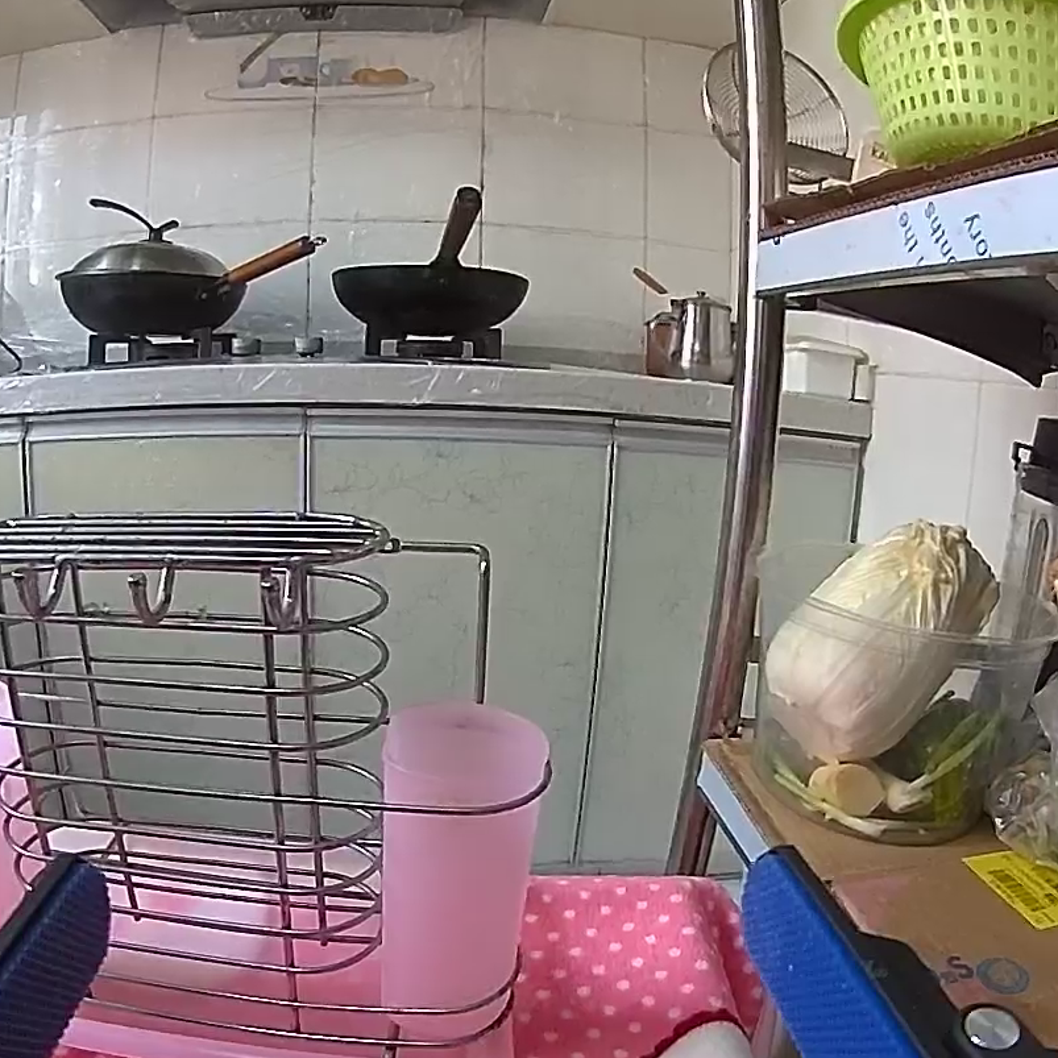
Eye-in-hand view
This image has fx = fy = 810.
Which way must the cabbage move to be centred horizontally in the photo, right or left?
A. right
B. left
B.
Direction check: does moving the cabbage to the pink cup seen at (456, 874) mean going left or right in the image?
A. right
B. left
B.
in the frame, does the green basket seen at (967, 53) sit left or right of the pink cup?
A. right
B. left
A.
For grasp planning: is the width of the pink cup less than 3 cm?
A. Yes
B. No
B.
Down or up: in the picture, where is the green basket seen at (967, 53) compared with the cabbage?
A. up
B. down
A.
